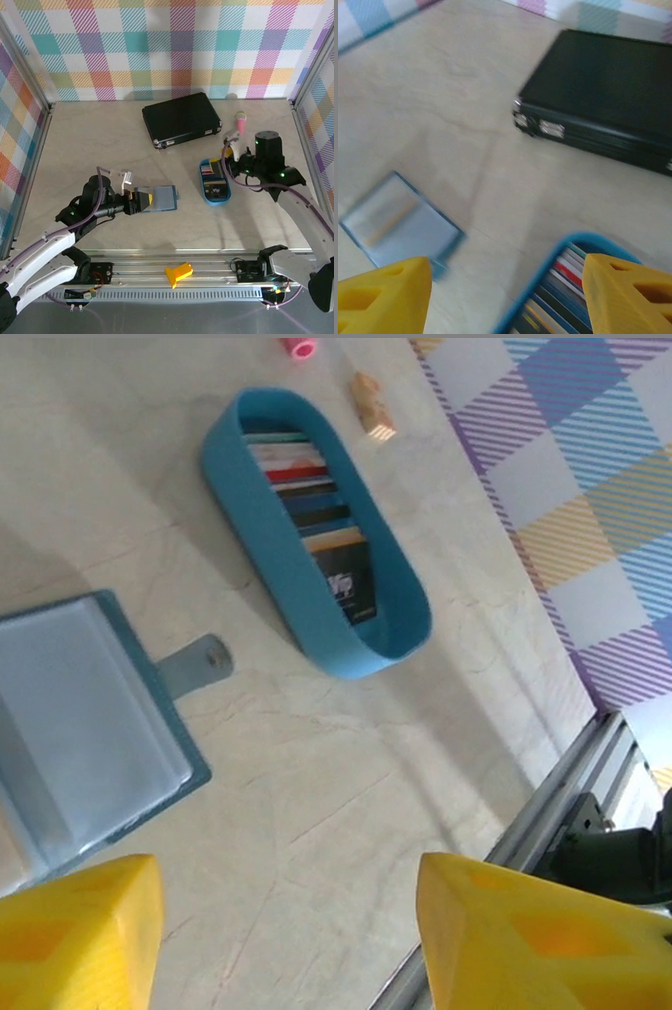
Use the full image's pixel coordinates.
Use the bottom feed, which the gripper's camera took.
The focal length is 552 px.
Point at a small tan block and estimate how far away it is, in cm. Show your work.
Position in the image: (371, 401)
Opposite edges: (357, 371), (383, 441)
Size in the image = sqrt((383 - 357)**2 + (441 - 371)**2) = 75 px
Actual size ~ 7.0 cm
Distance = focal length * actual size / size in the image = 552 * 7.0 / 75 = 51.5 cm
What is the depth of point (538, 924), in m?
0.069
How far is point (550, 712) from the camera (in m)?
0.556
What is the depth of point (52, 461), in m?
0.272
